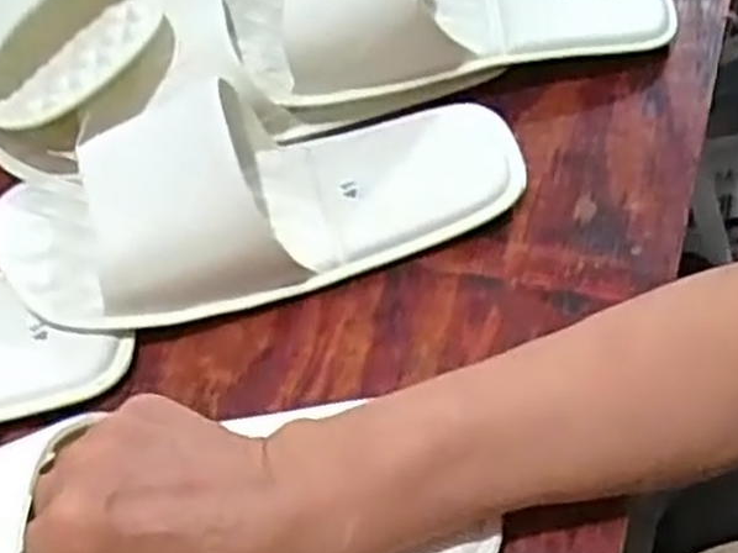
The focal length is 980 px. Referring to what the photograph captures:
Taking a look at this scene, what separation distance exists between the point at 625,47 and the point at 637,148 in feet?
0.191

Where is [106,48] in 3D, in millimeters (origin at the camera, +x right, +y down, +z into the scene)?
(-120, -104, 475)

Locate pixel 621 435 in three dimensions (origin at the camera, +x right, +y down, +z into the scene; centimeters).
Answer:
(8.7, 5.4, 32.8)

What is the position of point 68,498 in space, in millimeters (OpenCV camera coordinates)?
(-94, 70, 312)

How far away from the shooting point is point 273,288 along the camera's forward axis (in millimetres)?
437

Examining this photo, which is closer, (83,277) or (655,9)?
(83,277)

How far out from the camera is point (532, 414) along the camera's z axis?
1.087ft

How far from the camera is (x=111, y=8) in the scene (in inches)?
19.48

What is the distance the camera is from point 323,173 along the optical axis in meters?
0.469

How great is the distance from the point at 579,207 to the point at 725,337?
0.459 feet

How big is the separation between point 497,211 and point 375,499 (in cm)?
16.7

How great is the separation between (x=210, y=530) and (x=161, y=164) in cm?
18.3

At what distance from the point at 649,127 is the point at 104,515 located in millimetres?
315

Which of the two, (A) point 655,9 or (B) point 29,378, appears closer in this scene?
(B) point 29,378

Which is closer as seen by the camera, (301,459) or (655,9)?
(301,459)

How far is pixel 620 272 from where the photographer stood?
0.423 metres

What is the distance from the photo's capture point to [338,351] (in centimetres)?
42.4

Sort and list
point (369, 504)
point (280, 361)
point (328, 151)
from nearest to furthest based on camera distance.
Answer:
point (369, 504) → point (280, 361) → point (328, 151)

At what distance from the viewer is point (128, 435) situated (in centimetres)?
33.2

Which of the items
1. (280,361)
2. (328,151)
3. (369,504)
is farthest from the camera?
(328,151)

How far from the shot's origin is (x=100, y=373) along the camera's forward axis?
427 millimetres

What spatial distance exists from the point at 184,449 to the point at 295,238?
141 millimetres

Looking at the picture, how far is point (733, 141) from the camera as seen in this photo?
87.5cm
